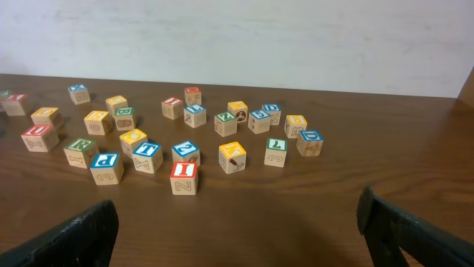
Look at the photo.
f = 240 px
Looking down the gripper's axis, the fingertips are behind the yellow block located at (232, 150) by 22.2 cm.
The TCP must translate sideways to align with the yellow block located at (232, 150), by 0.4 cm to the left.
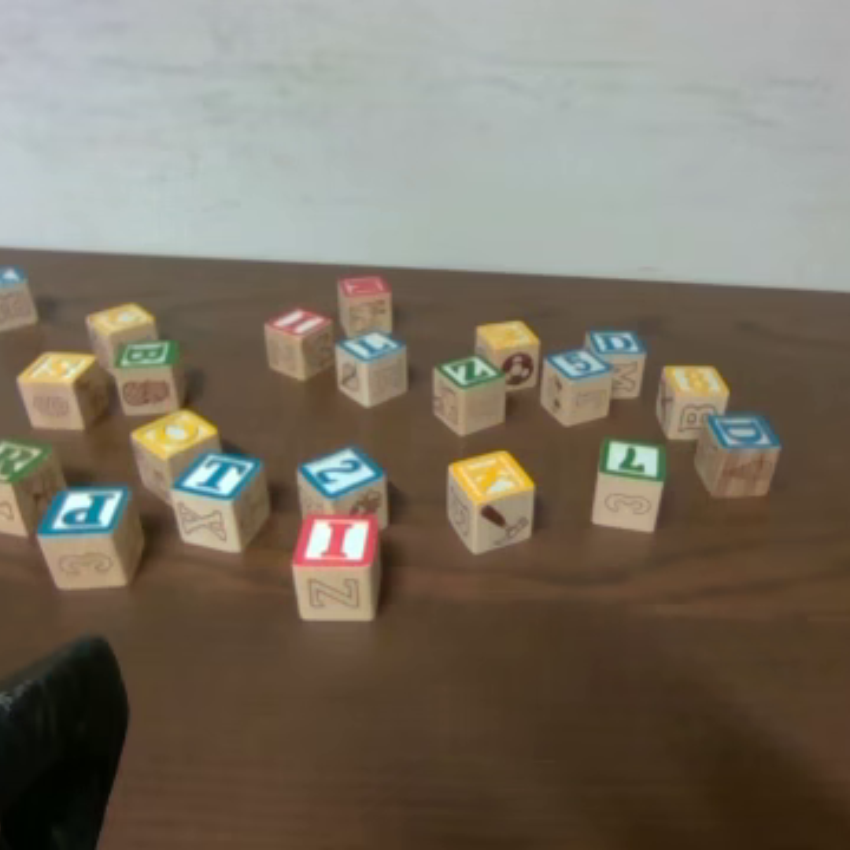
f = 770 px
Looking down the gripper's axis, the fingertips are behind the cube located at (492, 492) by 21.5 cm.
The TCP must translate sideways to align with the cube located at (492, 492), by 0.4 cm to the left.
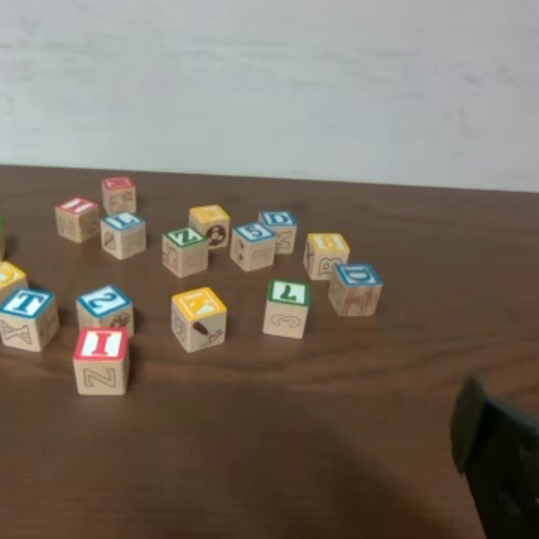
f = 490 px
Looking down the gripper's axis, the fingertips are behind the yellow block located at (196, 301) by 22.7 cm.
The TCP must translate sideways to align with the yellow block located at (196, 301), by 0.6 cm to the left.
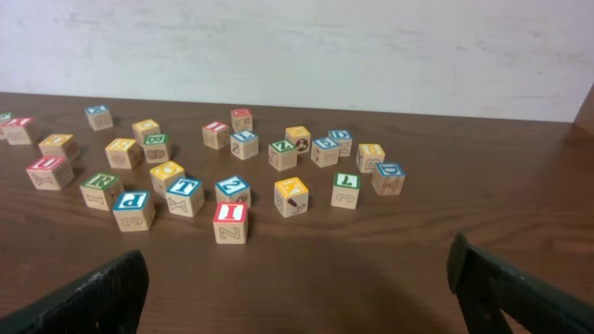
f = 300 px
Looking down the gripper's axis, the fingertips are behind the cube located at (291, 193) by 21.5 cm.
The TCP must translate sideways to align with the cube located at (291, 193), by 0.4 cm to the left.
